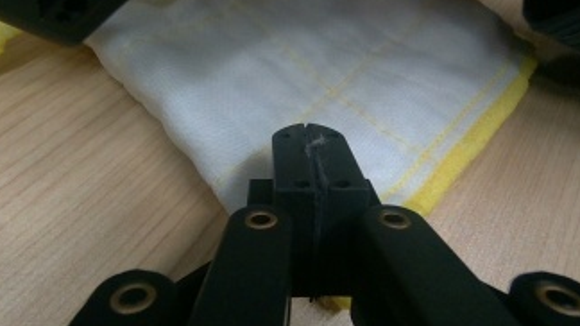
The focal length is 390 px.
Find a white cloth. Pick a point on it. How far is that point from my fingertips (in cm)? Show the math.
Where the fingertips would meet: at (301, 171), depth ≈ 11.4 cm
White cloth: at (351, 47), depth ≈ 15.1 cm
Ahead = object depth - fingertip depth = 15.1 - 11.4 = 3.7 cm
Right of the fingertips ≈ 2.3 cm
Down from the fingertips ≈ -4.6 cm
Distance = √(ahead² + right² + down²) = √(3.7² + 2.3² + (-4.6)²) = 6.3 cm
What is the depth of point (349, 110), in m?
0.133
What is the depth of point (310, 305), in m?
0.096
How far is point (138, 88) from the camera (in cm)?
12.5
